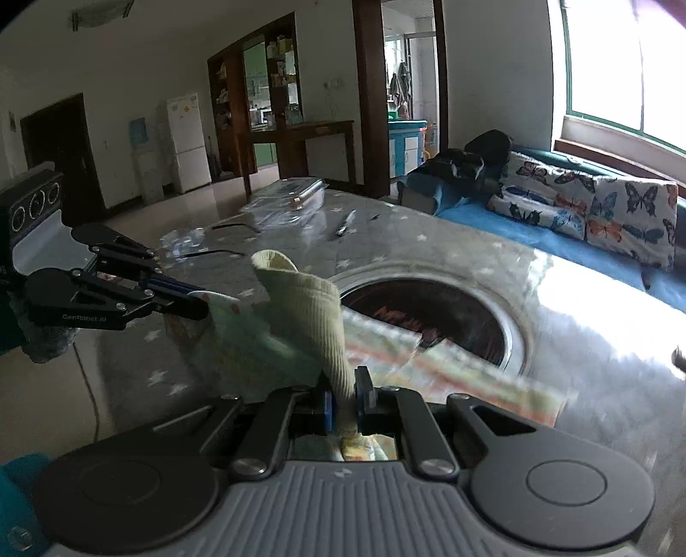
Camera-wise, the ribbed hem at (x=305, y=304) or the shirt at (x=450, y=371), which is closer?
ribbed hem
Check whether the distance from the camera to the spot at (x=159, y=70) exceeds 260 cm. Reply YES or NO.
YES.
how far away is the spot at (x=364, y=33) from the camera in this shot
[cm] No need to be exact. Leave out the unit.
204
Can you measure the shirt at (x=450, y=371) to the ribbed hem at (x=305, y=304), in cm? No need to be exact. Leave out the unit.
26
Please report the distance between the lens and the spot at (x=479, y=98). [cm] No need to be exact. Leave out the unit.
174
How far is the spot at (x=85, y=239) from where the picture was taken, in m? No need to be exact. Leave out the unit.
0.22
